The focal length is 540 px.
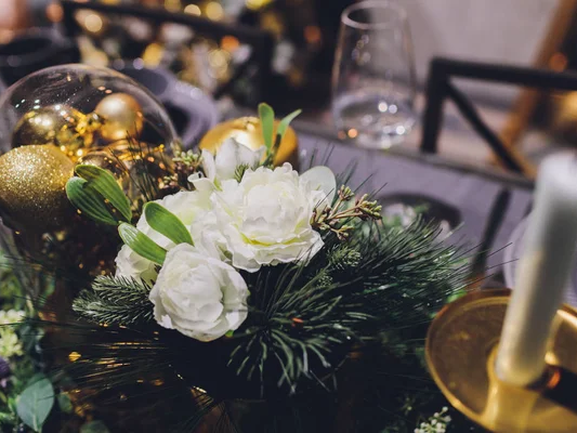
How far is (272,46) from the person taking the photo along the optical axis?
106 cm

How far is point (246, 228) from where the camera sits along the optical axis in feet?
1.14

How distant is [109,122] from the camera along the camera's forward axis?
53 cm

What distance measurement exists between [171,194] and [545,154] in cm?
185

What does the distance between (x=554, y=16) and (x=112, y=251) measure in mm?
1637

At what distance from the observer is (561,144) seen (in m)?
2.02

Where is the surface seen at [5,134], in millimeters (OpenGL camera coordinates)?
(-286, 83, -541)

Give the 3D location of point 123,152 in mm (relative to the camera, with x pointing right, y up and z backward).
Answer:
(-150, 59, -489)

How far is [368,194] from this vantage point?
1.32ft

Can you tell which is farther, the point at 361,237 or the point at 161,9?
the point at 161,9

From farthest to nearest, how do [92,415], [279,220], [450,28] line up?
[450,28] → [92,415] → [279,220]

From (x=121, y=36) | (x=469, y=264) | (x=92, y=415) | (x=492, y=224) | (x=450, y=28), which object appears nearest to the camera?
(x=469, y=264)

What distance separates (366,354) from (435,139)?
0.65 meters

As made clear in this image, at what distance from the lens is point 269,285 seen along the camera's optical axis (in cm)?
38

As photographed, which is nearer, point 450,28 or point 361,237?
point 361,237

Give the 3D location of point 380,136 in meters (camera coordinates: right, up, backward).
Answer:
(0.14, 0.12, -0.81)

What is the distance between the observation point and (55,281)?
0.48 metres

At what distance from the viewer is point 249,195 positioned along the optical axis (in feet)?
1.20

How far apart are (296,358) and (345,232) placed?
99mm

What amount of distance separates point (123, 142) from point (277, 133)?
15cm

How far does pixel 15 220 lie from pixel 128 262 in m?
0.18

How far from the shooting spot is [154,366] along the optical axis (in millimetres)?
379

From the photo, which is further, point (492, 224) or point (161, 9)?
point (161, 9)
